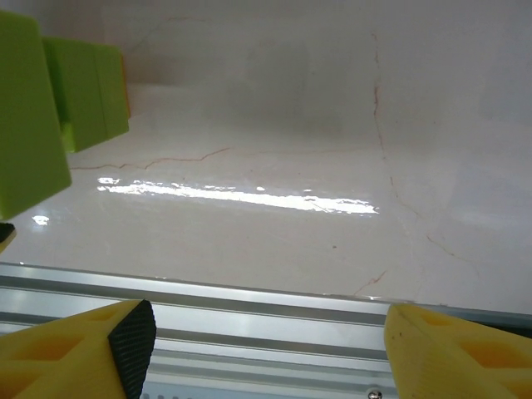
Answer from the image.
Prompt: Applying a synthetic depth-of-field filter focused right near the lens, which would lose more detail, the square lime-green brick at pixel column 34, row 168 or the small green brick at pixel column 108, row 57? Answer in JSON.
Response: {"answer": "the small green brick"}

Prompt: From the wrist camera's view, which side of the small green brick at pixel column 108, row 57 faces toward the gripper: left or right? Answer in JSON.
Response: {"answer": "right"}

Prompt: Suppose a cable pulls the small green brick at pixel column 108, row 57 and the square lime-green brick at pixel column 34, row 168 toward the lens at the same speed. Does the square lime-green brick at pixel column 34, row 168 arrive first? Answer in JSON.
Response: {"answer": "yes"}

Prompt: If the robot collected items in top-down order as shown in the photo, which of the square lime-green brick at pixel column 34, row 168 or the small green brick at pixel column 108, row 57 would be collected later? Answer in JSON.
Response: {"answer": "the square lime-green brick"}

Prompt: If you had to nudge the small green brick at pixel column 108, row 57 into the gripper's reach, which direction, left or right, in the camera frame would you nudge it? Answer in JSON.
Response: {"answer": "right"}

